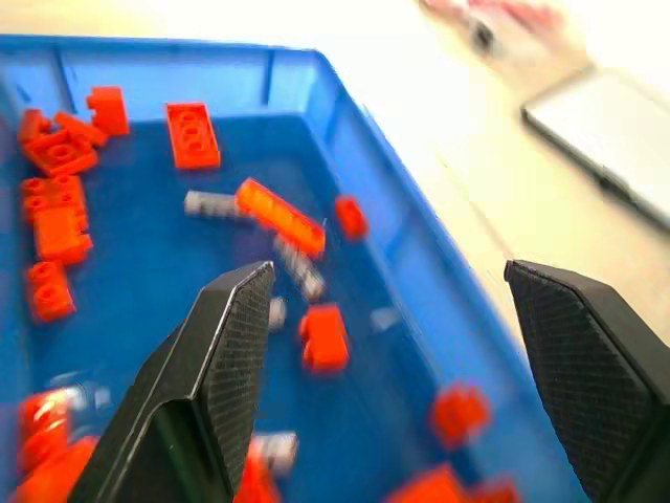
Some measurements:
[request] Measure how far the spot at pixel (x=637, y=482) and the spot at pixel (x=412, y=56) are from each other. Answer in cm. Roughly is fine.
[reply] About 50 cm.
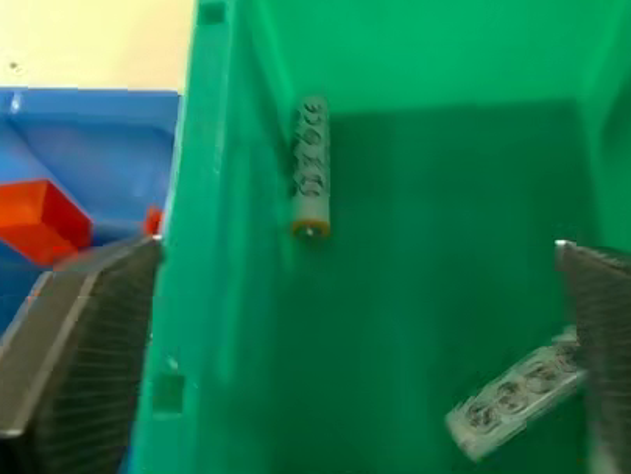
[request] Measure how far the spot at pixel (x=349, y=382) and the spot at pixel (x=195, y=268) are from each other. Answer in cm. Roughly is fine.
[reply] About 9 cm.
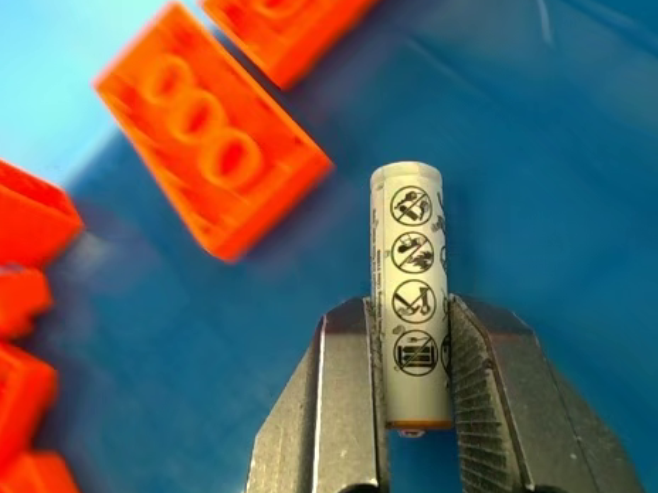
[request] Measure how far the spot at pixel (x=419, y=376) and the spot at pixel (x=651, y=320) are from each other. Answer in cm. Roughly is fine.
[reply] About 4 cm.
